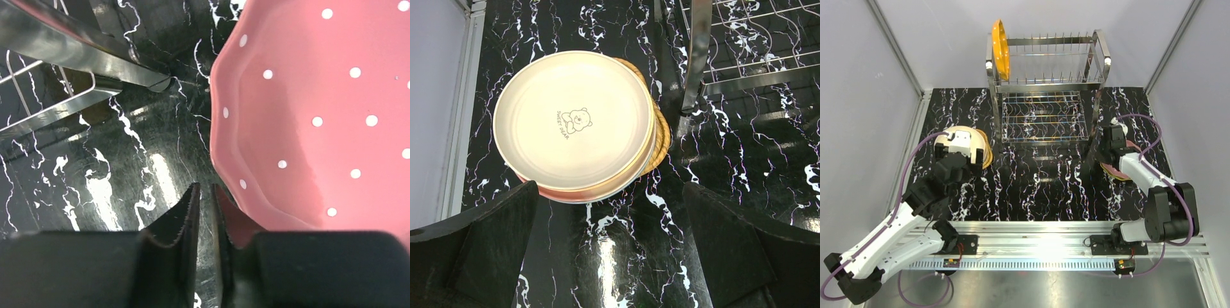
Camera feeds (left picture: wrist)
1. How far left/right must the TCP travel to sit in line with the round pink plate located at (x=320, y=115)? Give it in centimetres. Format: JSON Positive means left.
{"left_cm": -7.9}
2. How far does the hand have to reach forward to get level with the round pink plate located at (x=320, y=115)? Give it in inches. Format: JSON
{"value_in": 1.9}
